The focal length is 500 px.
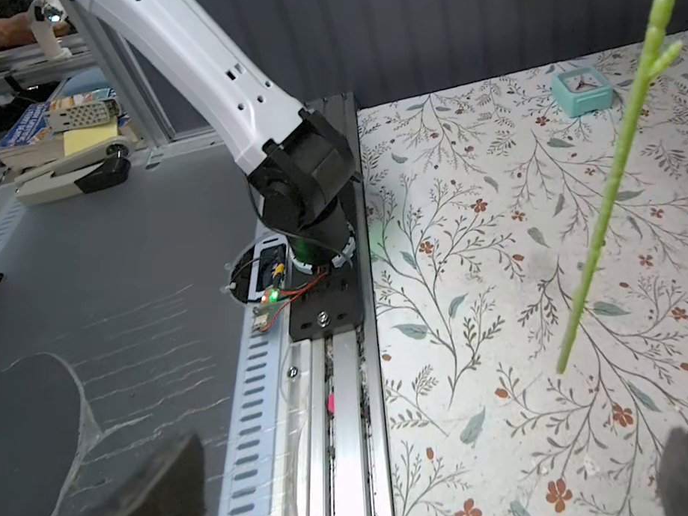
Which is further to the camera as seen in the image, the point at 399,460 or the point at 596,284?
the point at 596,284

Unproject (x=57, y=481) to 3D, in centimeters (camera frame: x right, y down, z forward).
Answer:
(-22.2, 16.2, 49.3)

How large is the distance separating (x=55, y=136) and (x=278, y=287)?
51.2cm

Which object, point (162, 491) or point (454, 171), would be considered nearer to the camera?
point (162, 491)

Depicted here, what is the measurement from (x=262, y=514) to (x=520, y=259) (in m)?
0.292

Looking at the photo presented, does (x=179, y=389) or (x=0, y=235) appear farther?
(x=0, y=235)

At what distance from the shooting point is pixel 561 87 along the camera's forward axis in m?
0.595

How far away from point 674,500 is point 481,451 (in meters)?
0.316

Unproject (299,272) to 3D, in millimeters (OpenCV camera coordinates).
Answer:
(-41, 10, 546)

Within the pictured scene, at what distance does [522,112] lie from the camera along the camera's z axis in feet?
2.053

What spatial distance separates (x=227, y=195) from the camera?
683mm

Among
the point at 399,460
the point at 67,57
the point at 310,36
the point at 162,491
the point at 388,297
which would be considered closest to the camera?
the point at 162,491

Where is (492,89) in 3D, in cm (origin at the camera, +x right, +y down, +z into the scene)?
(21.4, -22.7, 67.7)

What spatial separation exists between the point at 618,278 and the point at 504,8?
44.5 centimetres

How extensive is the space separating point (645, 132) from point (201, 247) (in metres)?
0.540

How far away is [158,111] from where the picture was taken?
776mm

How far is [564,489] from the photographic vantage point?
1.167ft

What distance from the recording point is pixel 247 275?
0.581 meters

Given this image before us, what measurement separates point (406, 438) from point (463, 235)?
20.2cm

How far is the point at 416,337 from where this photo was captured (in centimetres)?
46.8

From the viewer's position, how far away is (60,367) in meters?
0.575

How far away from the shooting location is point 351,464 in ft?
1.379

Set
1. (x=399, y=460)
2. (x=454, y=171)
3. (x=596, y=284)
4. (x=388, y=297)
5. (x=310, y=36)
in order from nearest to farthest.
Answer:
(x=399, y=460) < (x=596, y=284) < (x=388, y=297) < (x=454, y=171) < (x=310, y=36)
